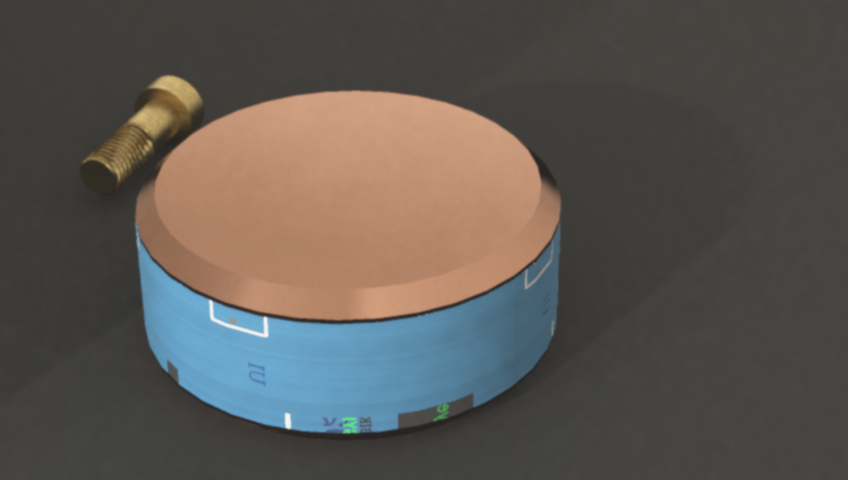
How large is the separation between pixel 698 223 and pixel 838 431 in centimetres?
7.8

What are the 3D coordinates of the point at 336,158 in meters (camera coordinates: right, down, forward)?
(-0.018, -0.017, 0.404)

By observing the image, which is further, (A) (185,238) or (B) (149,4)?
(B) (149,4)

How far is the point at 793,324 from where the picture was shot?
41.5 centimetres

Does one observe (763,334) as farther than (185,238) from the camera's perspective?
Yes

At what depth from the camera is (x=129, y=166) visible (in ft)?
1.496

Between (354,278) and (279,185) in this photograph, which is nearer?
(354,278)

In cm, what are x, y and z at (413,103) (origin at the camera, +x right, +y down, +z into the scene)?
(-0.2, -2.9, 42.4)

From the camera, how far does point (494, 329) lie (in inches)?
14.85

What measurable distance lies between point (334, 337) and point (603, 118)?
0.485ft

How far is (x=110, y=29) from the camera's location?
0.533 m

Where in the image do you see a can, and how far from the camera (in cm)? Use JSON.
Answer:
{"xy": [349, 264], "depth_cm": 37.1}

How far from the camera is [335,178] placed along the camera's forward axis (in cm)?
39.8

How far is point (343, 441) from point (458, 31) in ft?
0.585

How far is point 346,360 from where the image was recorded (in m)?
0.368

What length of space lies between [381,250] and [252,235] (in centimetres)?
2.5

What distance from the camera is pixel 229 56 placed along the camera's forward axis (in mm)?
520

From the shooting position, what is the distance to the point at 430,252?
37.4 cm
